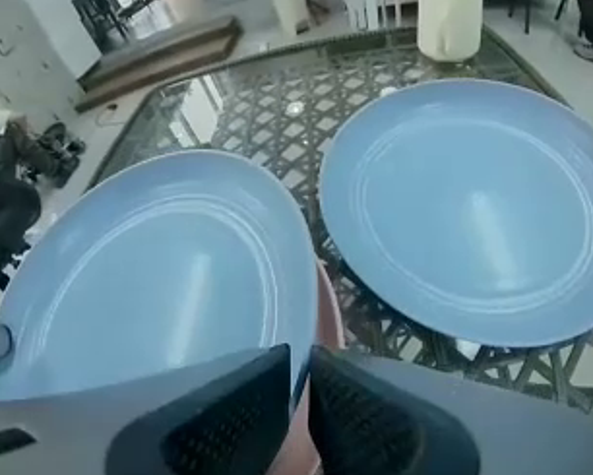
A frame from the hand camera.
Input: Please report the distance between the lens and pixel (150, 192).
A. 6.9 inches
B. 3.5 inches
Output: A
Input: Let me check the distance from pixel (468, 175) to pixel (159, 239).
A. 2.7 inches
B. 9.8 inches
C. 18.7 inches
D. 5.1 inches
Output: B
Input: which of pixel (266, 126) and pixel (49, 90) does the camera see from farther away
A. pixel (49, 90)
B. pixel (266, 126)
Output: A
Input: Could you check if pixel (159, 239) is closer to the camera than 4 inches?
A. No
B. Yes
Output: A
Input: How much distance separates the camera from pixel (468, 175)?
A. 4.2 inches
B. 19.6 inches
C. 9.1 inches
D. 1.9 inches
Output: C
